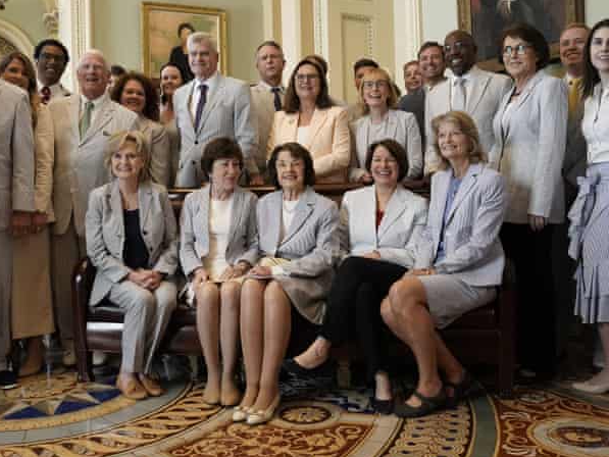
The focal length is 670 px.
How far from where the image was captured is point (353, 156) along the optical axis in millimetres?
4266

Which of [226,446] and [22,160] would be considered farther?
[22,160]

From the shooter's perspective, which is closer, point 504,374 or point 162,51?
point 504,374

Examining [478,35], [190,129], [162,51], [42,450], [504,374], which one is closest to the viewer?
[42,450]

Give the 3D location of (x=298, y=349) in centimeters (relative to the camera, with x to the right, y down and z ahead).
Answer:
(-3, 60, 334)

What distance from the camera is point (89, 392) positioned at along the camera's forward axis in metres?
3.49

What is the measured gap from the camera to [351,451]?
2687 mm

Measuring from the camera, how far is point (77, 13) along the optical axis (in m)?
8.12

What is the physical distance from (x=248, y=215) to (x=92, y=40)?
5.55m

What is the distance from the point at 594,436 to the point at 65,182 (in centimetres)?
303

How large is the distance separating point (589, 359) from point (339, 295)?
1.73 meters

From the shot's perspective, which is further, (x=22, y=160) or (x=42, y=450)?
(x=22, y=160)

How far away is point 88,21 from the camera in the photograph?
8119mm

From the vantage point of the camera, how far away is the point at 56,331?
407 centimetres

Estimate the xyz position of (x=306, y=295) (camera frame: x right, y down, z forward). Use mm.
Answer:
(9, 323, 3276)

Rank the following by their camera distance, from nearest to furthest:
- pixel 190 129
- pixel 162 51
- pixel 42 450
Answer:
pixel 42 450 → pixel 190 129 → pixel 162 51

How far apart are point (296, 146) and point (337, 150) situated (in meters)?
0.59

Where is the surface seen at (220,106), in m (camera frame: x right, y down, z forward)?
(-0.53, -0.77, 4.23)

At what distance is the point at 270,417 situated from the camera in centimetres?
304

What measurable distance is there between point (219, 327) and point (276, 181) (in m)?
0.87

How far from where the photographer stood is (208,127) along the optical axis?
167 inches

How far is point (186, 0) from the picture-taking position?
8.71 m

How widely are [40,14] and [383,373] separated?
13502 millimetres
